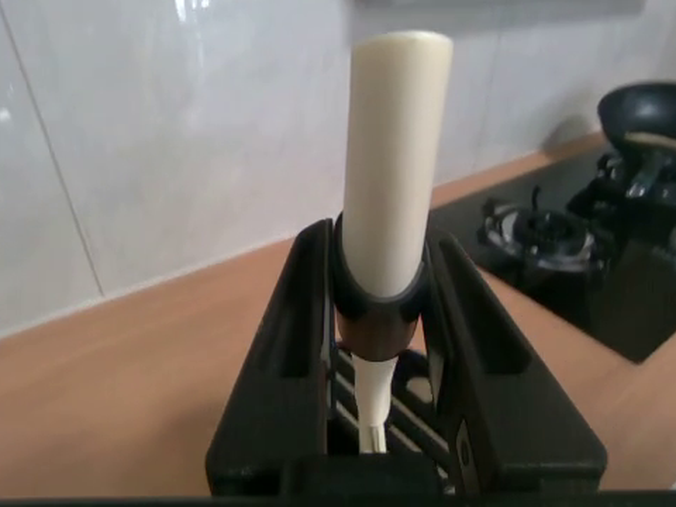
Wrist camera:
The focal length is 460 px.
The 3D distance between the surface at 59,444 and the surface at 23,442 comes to 4 centimetres.
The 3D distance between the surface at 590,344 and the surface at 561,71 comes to 66 centimetres.
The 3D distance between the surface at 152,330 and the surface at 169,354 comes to 6 centimetres.
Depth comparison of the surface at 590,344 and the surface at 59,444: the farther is the surface at 590,344.
